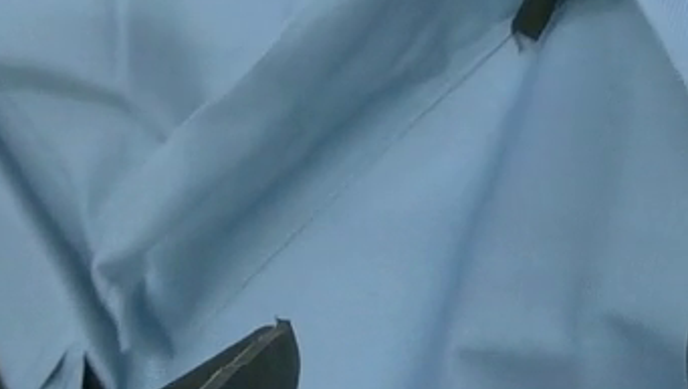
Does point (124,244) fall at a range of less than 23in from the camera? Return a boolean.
true

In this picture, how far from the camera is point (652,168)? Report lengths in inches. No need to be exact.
9in

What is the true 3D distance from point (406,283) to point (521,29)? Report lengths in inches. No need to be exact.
4in

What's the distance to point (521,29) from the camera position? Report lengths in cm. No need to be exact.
27cm

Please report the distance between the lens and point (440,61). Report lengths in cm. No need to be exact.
29cm

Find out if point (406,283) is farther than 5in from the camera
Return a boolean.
true

